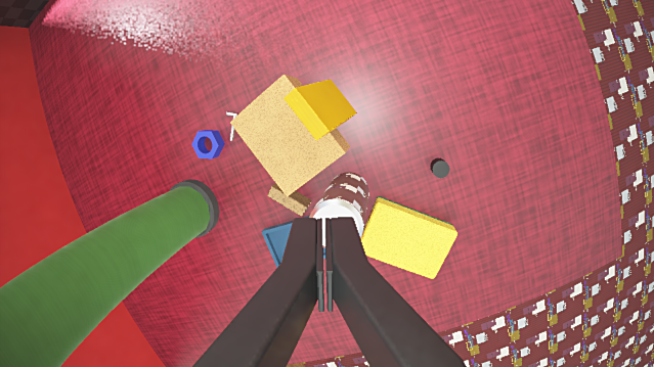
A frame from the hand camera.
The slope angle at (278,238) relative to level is 0°.
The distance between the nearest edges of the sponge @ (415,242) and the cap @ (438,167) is 5 cm.
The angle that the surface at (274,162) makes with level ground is 0°.
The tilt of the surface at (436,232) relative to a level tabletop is 1°.
